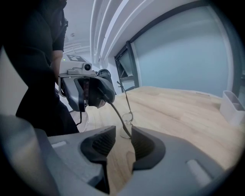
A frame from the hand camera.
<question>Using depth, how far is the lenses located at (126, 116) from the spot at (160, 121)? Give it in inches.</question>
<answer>5.6 inches</answer>
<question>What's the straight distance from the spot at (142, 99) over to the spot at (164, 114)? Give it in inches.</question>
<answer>8.3 inches</answer>
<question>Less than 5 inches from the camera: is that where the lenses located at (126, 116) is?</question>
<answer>no</answer>
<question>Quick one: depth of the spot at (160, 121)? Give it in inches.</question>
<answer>7.1 inches</answer>
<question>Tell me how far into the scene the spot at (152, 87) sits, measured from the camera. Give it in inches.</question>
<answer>25.1 inches</answer>
